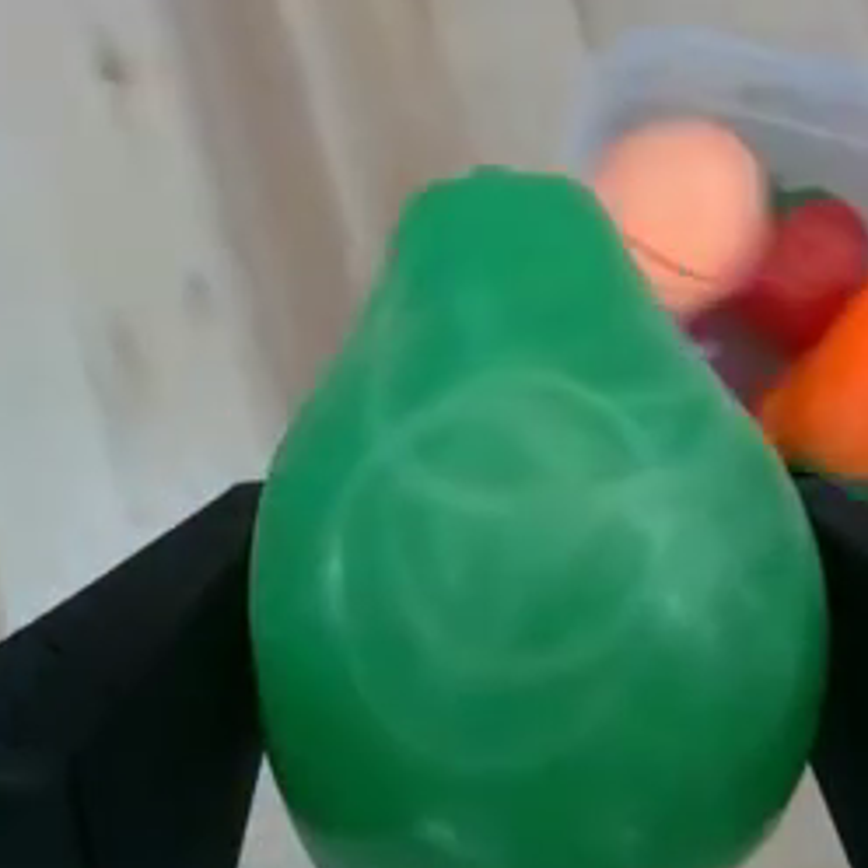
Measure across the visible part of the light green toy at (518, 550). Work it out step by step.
Physical size: about 3.9 cm
Opposite edges: (250, 594), (803, 504)
Size in pixels = sqrt((803 - 250)^2 + (594 - 504)^2) = 560 px
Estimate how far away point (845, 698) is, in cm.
8.8
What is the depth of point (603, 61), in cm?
35.7
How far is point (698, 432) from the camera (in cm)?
7.7
